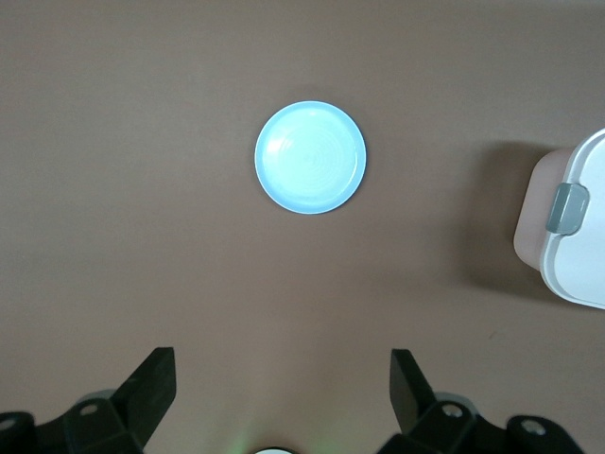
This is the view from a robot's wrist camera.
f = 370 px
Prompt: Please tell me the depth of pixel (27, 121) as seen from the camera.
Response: Approx. 64.7 centimeters

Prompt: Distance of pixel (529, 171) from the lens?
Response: Approx. 61.0 centimeters

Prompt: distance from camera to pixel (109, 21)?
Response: Approx. 61.4 centimeters

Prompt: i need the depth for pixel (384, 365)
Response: Approx. 67.6 centimeters

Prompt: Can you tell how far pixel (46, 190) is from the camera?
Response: Approx. 66.4 centimeters

